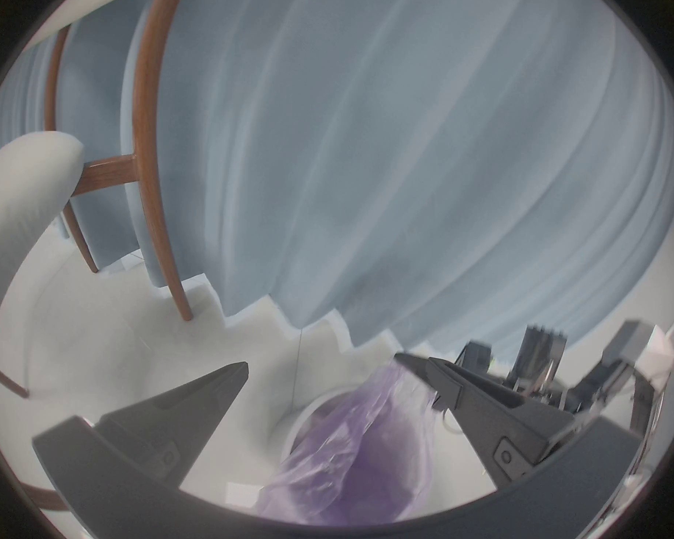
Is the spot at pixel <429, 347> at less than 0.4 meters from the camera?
Nope.
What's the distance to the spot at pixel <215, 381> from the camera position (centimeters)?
6.3 centimeters.
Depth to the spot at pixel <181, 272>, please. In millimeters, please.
395 millimeters.
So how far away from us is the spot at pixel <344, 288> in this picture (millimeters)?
466 millimeters.
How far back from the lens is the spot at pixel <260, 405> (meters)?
0.351 meters.
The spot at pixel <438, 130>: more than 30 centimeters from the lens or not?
Nope.
